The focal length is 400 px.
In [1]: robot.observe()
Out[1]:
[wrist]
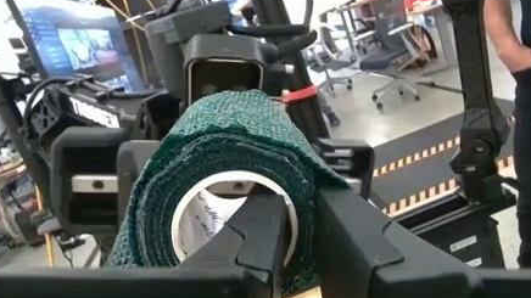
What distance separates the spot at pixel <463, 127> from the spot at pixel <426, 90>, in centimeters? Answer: ~392 centimeters
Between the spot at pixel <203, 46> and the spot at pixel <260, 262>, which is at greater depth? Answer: The spot at pixel <203, 46>
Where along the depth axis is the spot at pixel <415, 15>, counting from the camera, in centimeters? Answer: ~426 centimeters
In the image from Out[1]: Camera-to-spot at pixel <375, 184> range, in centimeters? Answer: ~275 centimeters
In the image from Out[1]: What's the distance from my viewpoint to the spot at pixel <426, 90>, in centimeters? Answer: ~425 centimeters
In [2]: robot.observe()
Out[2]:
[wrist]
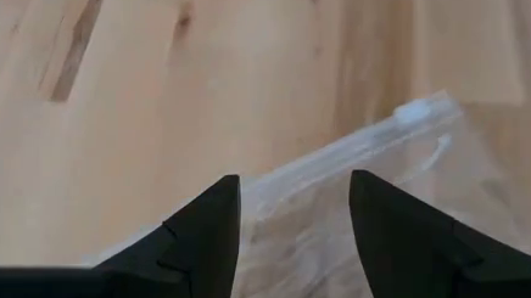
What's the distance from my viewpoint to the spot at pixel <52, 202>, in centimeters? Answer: ~18 centimeters
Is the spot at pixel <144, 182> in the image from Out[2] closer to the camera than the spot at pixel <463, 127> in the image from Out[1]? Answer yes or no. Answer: Yes
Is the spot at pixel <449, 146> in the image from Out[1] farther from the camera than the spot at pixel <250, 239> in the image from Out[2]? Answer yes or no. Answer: Yes
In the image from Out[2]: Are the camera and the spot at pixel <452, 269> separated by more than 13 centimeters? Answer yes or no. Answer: No
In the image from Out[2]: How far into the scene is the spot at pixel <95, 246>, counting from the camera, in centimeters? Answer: ~17 centimeters
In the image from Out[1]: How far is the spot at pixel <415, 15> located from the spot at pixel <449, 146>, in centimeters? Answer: ~205 centimeters
